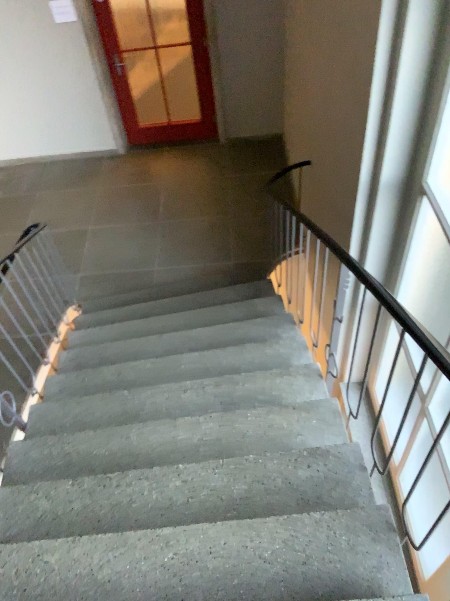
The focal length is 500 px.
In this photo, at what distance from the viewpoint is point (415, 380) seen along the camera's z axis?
1.61 m

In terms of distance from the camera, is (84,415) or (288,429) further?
(84,415)

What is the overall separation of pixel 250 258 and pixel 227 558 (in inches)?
124

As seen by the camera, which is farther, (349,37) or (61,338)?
(61,338)

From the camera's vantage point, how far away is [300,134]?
4258 millimetres

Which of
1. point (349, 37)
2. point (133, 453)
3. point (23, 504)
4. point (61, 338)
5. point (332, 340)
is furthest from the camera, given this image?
point (61, 338)

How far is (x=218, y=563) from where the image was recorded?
1.71m

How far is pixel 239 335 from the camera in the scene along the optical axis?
3.33 m

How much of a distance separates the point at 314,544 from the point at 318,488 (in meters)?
0.29

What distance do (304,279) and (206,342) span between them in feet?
2.50

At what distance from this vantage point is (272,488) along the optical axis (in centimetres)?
202

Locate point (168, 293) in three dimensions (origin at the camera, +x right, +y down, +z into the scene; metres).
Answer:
(-0.46, -0.01, 4.23)

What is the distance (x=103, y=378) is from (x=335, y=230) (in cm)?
170

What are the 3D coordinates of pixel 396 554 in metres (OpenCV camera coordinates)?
(0.58, 0.87, 1.68)

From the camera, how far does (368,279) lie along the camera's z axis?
7.17ft

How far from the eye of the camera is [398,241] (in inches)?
101

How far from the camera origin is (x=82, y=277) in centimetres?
462

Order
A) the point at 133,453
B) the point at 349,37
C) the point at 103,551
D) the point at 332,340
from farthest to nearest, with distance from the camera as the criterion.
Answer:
1. the point at 332,340
2. the point at 349,37
3. the point at 133,453
4. the point at 103,551

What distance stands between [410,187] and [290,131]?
7.87 ft

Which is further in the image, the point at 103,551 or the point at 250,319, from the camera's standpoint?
the point at 250,319

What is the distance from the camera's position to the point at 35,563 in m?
1.77

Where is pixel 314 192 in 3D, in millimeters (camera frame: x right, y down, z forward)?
(654, -737, 3646)

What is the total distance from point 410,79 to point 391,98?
107 millimetres
